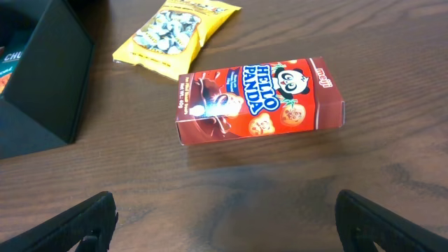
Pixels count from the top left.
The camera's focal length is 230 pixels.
Question: longest dimension the Hello Panda box seen at (273, 98)
a. 3.5 in
b. 5.4 in
Answer: b

Question: How far does the yellow packet seen at (162, 47) lie from the point of view of this shot?
a. 43.5 in
b. 5.5 in
c. 11.0 in
d. 21.9 in
Answer: c

Question: How far is the Hello Panda box seen at (273, 98) from where the picture was taken?
a. 7.5 in
b. 3.7 in
Answer: a

